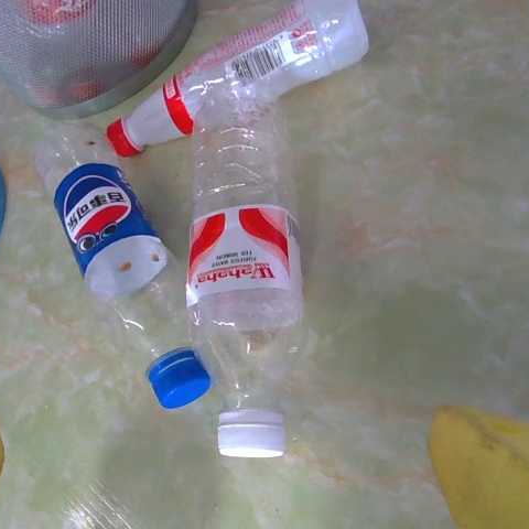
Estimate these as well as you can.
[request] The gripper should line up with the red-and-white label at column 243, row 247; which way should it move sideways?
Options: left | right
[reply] right
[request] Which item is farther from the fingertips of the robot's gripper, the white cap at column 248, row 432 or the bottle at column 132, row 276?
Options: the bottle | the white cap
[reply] the bottle
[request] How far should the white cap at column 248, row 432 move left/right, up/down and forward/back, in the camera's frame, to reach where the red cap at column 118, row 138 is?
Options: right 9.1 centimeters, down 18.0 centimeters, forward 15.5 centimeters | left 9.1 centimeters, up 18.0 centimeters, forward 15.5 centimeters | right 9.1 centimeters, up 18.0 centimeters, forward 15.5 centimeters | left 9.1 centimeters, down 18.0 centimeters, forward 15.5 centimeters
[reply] left 9.1 centimeters, up 18.0 centimeters, forward 15.5 centimeters
